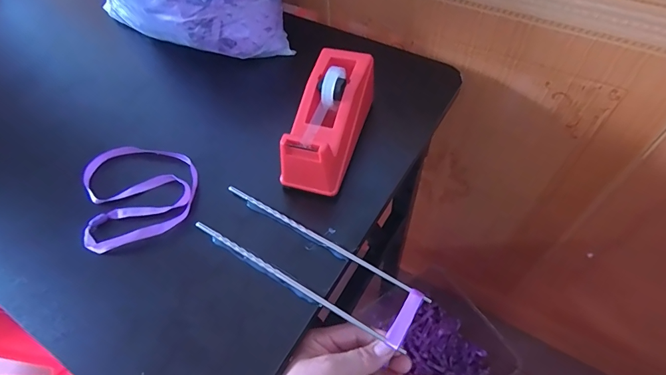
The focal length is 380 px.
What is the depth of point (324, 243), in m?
0.359
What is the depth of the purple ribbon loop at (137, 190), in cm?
40.3
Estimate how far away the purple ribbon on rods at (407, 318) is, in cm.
31.1
